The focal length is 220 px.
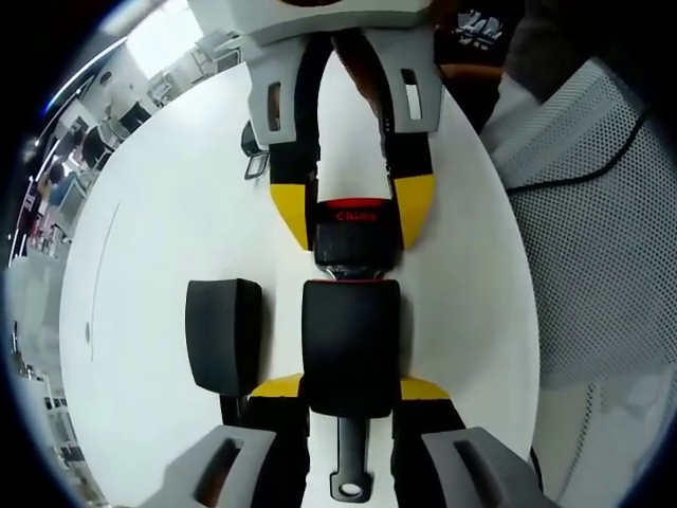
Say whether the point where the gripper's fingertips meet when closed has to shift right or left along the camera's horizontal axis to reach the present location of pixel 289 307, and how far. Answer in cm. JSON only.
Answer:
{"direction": "left", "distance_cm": 4.3}

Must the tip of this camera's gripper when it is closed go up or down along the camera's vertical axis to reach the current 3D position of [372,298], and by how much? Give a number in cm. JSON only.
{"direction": "up", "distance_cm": 4.5}

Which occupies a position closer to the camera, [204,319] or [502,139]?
[204,319]

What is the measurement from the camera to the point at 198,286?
12.2cm

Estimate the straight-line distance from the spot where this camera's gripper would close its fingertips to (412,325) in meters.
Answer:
0.046

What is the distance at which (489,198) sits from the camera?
0.151 meters

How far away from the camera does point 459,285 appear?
0.444 feet

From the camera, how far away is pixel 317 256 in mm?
129

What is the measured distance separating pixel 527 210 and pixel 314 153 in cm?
18.5

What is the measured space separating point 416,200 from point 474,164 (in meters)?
0.109

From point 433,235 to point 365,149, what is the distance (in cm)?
9.8

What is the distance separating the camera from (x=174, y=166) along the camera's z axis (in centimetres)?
21.9

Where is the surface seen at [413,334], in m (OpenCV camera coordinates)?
(0.039, 0.040, 0.130)

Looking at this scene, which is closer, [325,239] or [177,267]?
[325,239]

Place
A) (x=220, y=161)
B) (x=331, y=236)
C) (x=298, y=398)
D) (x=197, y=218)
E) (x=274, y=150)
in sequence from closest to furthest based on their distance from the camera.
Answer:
(x=298, y=398)
(x=274, y=150)
(x=331, y=236)
(x=197, y=218)
(x=220, y=161)

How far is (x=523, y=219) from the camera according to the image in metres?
0.157

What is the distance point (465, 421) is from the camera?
10.8cm

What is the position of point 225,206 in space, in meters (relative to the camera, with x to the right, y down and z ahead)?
(-0.113, -0.058, 0.177)

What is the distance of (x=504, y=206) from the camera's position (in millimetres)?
147

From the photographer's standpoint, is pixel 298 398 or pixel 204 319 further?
pixel 204 319

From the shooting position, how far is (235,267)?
0.515ft

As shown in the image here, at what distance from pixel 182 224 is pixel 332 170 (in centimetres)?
16.1

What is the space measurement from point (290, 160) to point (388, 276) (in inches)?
3.61

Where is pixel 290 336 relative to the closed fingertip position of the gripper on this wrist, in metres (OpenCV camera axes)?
(-0.042, -0.016, 0.022)

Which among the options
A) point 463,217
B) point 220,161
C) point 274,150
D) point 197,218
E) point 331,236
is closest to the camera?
point 274,150

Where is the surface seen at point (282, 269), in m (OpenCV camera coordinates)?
(-0.046, 0.000, 0.152)

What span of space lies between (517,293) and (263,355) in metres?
0.183
